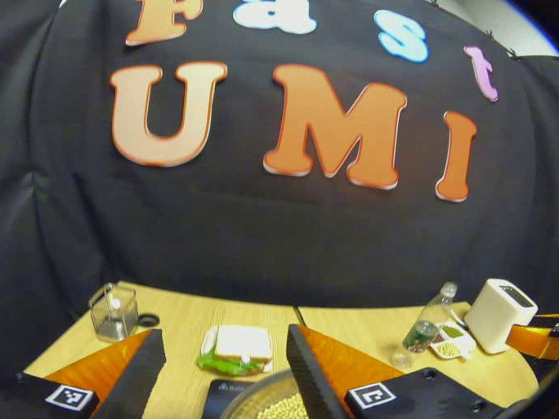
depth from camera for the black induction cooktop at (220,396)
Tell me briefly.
The distance between the lens and the black induction cooktop at (220,396) is 29.5 cm.
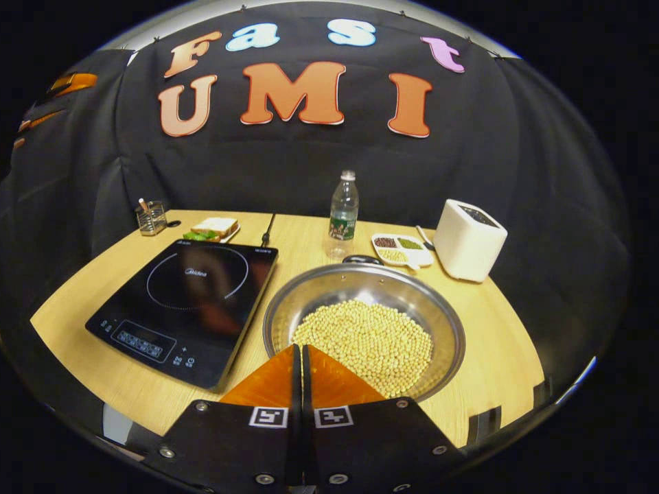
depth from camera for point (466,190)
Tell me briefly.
The distance between the lens and point (466,190) is 79.9 cm.
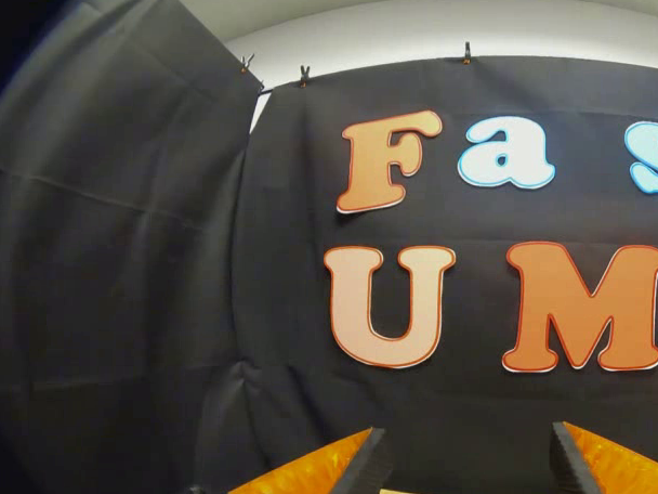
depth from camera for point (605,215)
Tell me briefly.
The distance between the lens and point (605,215) is 59.9 cm.
